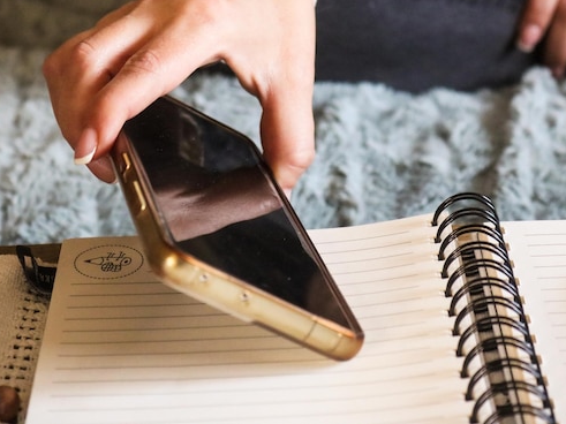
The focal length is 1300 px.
Q1. is the camera less than 14 inches away from the smartphone located at (x=226, y=228)
A1. No.

Q2. how much deeper in the frame is the surface at (x=178, y=19) than the gold phone frame located at (x=219, y=280)
A2. 4.2 inches, approximately.

Q3. Does the gap between the lens and the surface at (x=118, y=127) exceed 39 inches?
A3. No.

Q4. What's the depth of the surface at (x=205, y=323) in this frame?
A4. Close to 21.4 inches.

Q5. How far is the surface at (x=279, y=53) from me, looking through this camera?
A5. Its depth is about 24.6 inches.

